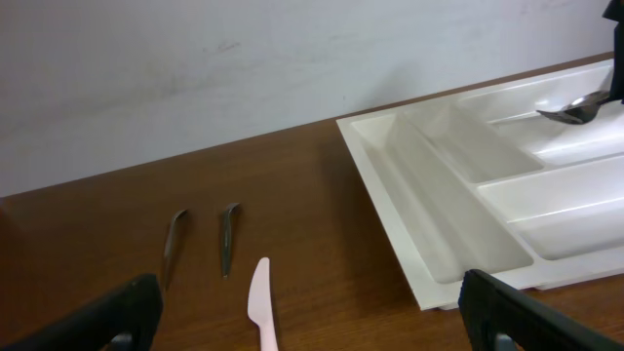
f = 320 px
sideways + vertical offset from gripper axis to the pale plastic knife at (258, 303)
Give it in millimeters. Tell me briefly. Go 50 millimetres left and 161 millimetres down.
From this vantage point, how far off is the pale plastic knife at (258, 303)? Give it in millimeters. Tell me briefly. Somewhere near 291 millimetres.
